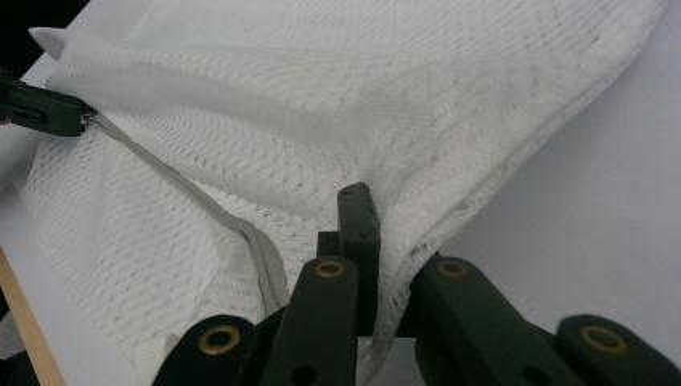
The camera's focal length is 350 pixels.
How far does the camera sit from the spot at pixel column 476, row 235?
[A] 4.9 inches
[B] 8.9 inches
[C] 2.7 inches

A

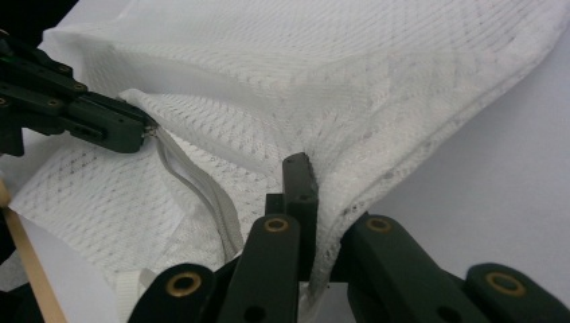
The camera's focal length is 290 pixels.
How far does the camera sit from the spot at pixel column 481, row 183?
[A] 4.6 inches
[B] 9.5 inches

A

